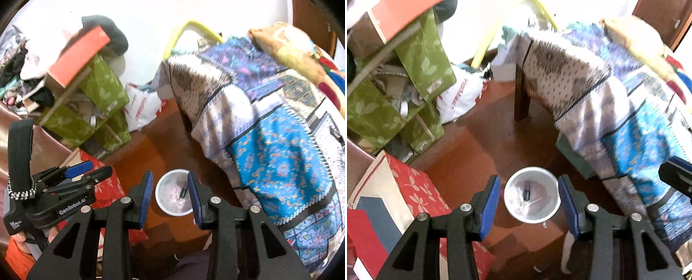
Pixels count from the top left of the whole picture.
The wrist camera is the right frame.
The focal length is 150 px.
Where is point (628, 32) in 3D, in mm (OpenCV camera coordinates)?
(523, -533, 451)

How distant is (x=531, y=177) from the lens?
1.904ft

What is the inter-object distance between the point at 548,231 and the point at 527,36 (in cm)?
74.7

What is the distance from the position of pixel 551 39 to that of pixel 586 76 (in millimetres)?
158

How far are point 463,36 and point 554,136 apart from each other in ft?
2.730

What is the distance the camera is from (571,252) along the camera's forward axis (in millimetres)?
458

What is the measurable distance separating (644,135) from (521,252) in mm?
646

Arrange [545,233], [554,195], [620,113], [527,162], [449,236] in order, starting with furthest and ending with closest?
[527,162] > [545,233] > [554,195] > [620,113] > [449,236]

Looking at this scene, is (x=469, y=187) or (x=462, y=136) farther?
(x=462, y=136)

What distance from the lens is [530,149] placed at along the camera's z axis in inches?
29.62

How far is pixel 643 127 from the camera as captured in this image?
0.277m

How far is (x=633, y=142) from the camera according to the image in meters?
0.295

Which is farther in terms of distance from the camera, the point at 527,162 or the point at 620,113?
the point at 527,162

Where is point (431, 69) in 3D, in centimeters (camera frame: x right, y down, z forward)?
(-26.8, -21.2, 36.5)

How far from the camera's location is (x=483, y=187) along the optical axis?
2.166 feet

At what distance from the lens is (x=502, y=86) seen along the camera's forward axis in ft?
3.032

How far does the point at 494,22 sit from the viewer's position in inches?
30.58
